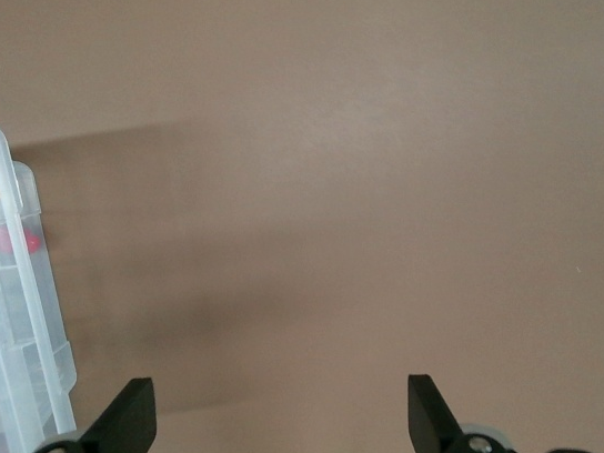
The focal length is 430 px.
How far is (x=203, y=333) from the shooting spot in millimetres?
628

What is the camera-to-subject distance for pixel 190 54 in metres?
0.574

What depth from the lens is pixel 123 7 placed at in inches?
22.22

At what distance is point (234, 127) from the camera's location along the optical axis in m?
0.588

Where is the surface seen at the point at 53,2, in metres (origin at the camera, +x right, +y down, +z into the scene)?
(-0.324, -0.293, 0.563)

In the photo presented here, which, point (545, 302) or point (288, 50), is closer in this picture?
point (288, 50)

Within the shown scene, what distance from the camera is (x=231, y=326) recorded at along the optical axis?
2.057 ft

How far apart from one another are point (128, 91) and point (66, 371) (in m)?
0.404

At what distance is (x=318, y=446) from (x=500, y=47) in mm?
635

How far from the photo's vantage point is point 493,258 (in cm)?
61.4

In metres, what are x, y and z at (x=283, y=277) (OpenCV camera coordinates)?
(-0.026, 0.072, 0.617)

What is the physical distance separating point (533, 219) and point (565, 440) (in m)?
0.357

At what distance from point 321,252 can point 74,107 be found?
0.390m

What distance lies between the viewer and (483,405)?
0.646 m

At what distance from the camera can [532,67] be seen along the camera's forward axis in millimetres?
577

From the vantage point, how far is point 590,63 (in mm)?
577

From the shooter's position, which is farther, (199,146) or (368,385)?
(368,385)

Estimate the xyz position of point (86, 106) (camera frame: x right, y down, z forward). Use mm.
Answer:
(-292, -163, 582)

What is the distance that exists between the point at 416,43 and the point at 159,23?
34.4cm

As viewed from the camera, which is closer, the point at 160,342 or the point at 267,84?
the point at 267,84

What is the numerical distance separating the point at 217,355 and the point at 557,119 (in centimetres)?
59.1
